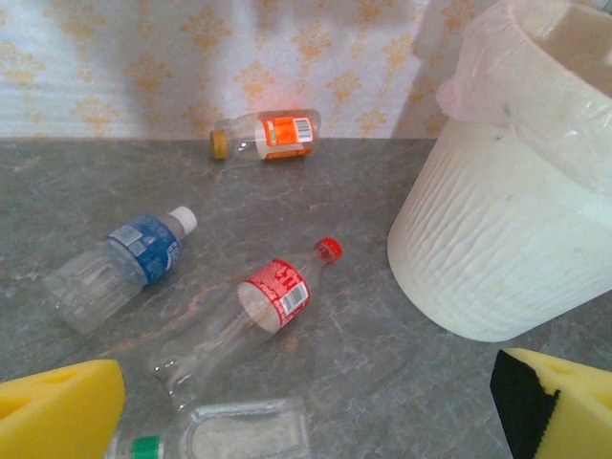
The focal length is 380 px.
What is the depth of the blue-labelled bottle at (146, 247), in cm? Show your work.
Physical size ~ 16.1 cm
Edges: (58, 311), (194, 214)
Size in the image = sqrt((194 - 58)**2 + (311 - 214)**2) = 167 px
Distance from the camera = focal length * physical size / size in the image = 380 * 16.1 / 167 = 36.6 cm
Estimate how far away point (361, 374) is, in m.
0.40
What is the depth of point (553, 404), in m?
0.07
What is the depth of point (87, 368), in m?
0.08
